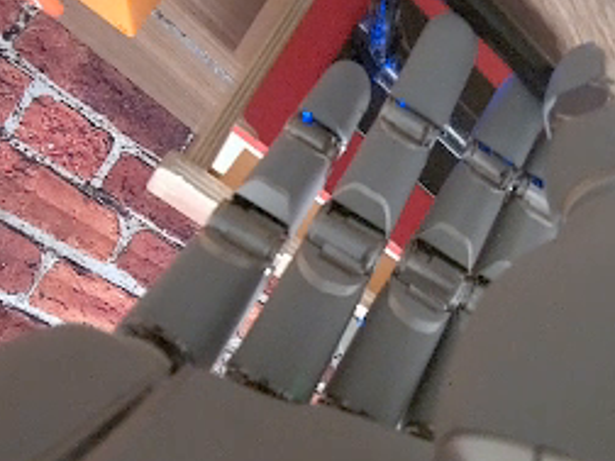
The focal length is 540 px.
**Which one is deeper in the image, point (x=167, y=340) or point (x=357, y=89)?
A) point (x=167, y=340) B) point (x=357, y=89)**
B

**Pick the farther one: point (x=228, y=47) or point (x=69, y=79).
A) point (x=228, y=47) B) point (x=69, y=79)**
B

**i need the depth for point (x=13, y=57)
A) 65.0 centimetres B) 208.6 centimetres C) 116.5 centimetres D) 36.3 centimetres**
A

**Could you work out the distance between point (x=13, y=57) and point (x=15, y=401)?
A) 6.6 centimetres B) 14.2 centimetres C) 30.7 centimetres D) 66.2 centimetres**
D

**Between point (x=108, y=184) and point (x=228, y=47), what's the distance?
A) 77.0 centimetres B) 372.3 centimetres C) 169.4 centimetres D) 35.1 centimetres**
D

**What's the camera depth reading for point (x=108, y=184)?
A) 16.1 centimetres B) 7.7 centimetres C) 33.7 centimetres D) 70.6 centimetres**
D

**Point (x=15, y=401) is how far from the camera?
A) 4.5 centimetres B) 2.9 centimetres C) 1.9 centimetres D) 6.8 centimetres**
D

